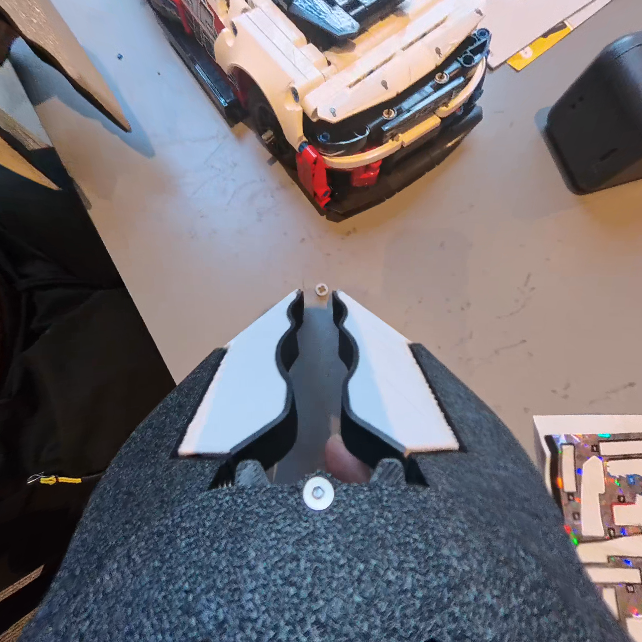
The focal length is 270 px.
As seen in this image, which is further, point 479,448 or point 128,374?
point 128,374

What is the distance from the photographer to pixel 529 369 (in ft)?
0.499

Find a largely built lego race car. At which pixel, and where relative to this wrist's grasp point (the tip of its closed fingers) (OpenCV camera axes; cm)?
(347, 87), offset (1.3, -9.6, -2.6)

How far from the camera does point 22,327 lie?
9.91 inches

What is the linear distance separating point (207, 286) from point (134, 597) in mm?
146

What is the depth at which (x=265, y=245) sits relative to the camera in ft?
0.552

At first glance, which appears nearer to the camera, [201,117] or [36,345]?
[201,117]

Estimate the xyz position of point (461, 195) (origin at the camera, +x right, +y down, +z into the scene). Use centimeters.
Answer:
(8.9, -7.9, 17.1)

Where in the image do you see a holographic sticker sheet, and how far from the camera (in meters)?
[590,504], 0.138 meters

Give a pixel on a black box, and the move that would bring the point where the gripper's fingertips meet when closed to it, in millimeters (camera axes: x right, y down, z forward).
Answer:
[597, 118], offset (149, -95, -8)

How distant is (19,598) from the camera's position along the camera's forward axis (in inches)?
13.65

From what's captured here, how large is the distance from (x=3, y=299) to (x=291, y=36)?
1.068 ft

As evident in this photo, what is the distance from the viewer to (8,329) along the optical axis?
0.793 feet

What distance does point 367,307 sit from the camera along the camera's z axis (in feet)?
0.527

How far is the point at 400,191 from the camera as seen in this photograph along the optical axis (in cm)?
17.2

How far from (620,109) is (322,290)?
0.175 meters

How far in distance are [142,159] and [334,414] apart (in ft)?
0.674

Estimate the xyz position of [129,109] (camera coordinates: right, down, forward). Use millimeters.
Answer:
(-132, -146, 186)

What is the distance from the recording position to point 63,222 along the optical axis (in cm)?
30.8

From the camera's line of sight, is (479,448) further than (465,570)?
Yes
